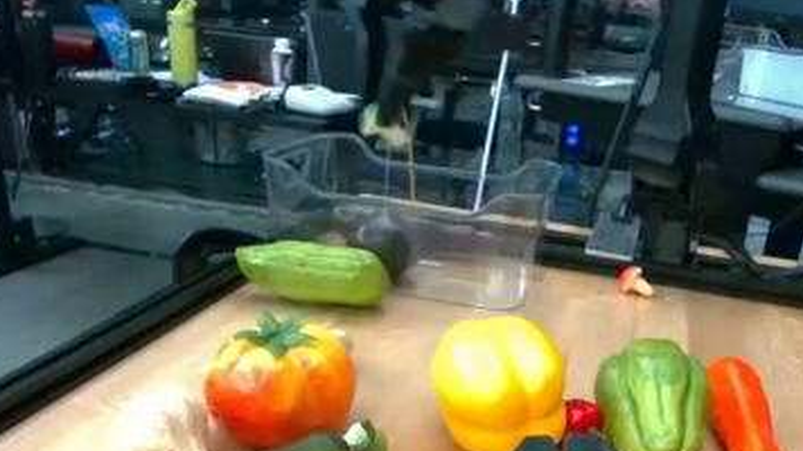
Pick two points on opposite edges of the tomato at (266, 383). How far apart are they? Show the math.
Actual size ≈ 8.1 cm
Edge pixels: (205, 401), (351, 358)
Apparent size = √((351 - 205)² + (401 - 358)²) = 152 px
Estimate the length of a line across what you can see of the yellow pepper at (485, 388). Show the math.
Actual size ≈ 7.2 cm
Edge pixels: (441, 403), (562, 365)
Apparent size = √((562 - 441)² + (403 - 365)²) = 127 px
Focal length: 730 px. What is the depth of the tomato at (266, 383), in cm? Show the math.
Depth = focal length × actual size / apparent size = 730 × 8.1 / 152 = 38.9 cm
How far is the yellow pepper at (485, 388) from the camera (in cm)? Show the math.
Depth = focal length × actual size / apparent size = 730 × 7.2 / 127 = 41.4 cm
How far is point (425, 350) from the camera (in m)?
0.556
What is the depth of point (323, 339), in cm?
41.9
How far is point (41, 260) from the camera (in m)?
2.962
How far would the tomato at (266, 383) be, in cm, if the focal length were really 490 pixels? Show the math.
Depth = focal length × actual size / apparent size = 490 × 8.1 / 152 = 26.1 cm
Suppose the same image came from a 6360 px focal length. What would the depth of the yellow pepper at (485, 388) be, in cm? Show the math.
Depth = focal length × actual size / apparent size = 6360 × 7.2 / 127 = 360.6 cm
